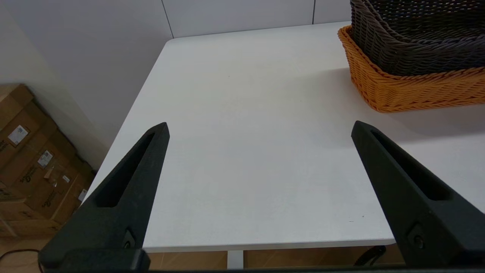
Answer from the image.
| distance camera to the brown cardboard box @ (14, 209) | 34.6in |
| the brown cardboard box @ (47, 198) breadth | 4.7in |
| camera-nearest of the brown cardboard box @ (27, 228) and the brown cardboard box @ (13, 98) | The brown cardboard box @ (13, 98) |
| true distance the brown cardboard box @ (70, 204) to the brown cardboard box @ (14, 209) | 7.3in |
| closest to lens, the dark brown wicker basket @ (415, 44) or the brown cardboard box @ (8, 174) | The dark brown wicker basket |
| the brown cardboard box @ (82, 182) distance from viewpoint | 44.0in |
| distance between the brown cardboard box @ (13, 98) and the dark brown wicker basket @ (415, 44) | 43.8in |
